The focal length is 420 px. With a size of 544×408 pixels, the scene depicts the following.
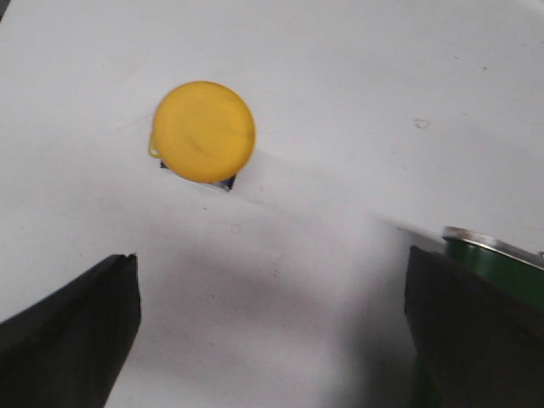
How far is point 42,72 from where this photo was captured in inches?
8.62

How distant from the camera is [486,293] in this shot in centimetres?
8.4

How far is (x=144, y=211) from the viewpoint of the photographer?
22.0cm

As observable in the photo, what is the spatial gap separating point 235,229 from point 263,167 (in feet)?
0.125

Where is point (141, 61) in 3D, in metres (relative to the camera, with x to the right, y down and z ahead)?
(-0.071, -0.067, 0.228)

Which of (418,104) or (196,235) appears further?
(418,104)

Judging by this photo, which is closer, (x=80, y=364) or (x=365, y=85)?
(x=80, y=364)

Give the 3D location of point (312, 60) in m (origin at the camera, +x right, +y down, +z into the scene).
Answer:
(0.023, -0.073, 0.244)

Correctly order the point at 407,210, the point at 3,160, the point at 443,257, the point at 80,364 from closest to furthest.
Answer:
the point at 80,364 → the point at 443,257 → the point at 3,160 → the point at 407,210

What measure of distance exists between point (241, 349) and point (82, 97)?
158 mm

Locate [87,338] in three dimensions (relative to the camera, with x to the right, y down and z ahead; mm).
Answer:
(-36, 30, 83)

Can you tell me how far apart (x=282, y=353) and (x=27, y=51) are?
20.8 centimetres

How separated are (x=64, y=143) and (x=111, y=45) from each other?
0.191 ft

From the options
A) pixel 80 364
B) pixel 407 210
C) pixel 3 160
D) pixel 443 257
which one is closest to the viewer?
pixel 80 364

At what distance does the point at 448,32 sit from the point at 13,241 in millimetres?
272

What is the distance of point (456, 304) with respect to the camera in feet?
0.295

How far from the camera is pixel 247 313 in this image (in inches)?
8.82

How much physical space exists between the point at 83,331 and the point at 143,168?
15.0cm

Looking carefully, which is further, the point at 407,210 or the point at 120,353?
the point at 407,210

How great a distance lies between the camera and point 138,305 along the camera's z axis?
11.1 centimetres

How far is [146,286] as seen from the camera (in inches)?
8.54

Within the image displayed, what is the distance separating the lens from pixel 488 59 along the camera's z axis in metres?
0.262

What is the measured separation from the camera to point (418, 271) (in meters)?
0.109
